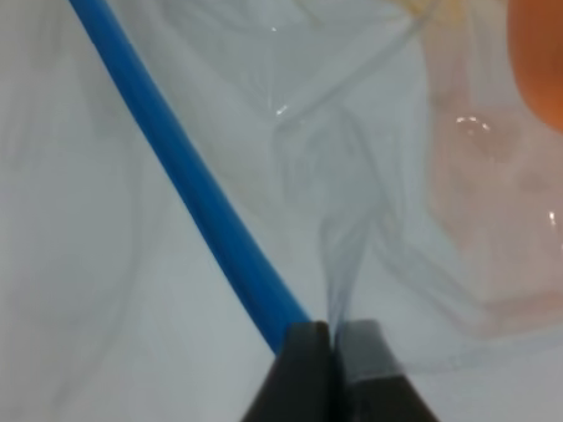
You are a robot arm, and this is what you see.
[INFO] measured depth of the spot at pixel 0,235: 41.0 centimeters.
[INFO] farther one between the spot at pixel 336,31 and the spot at pixel 485,316: The spot at pixel 336,31.
[INFO] shallower of the spot at pixel 309,337 and the spot at pixel 297,92: The spot at pixel 309,337.
[INFO] the spot at pixel 427,117 depth estimate: 27.0 centimeters.
